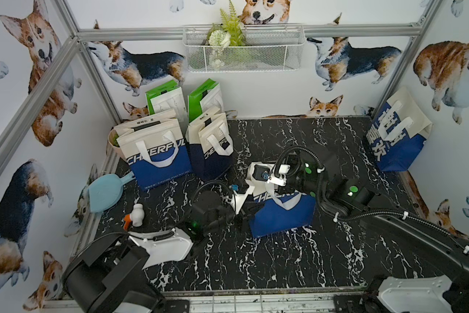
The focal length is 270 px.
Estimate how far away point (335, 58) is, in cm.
106.1
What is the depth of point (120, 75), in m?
1.090
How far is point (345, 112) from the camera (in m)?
1.272
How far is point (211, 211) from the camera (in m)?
0.658
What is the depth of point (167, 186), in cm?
102.2
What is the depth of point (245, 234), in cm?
90.5
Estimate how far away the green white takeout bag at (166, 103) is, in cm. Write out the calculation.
Edges: (148, 108), (183, 98)
Actual size ≈ 12.9 cm
Apparent size = √((183 - 148)² + (108 - 98)²) = 36 px
Depth = focal length × actual size / apparent size = 270 × 12.9 / 36 = 96.8 cm
